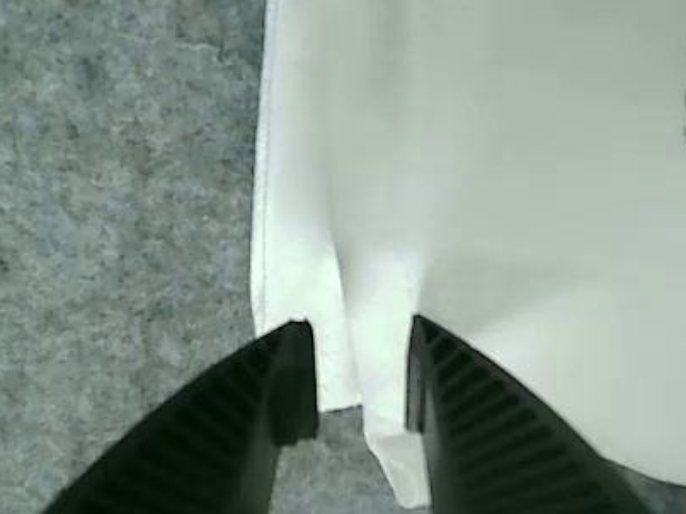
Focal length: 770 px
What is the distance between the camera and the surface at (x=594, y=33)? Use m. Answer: 0.124 m.
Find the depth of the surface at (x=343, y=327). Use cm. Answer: 15.2 cm.
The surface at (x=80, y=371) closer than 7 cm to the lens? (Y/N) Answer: N.
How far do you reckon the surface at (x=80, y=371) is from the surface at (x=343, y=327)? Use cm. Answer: 5.8 cm.
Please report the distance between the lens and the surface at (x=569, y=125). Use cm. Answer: 13.2 cm.
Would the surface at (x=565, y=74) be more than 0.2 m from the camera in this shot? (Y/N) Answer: N.
